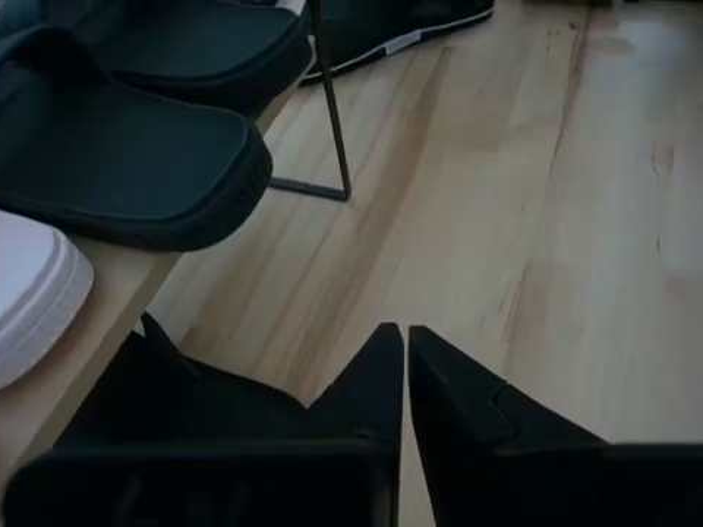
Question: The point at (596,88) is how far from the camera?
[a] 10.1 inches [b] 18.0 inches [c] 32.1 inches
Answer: [b]

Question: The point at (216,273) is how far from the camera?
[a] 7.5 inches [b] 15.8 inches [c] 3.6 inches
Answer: [b]

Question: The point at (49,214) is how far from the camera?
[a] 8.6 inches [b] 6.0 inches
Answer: [a]

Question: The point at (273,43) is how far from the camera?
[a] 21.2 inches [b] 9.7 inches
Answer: [b]

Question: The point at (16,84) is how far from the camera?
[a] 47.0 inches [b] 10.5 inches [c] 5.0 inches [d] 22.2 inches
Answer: [b]

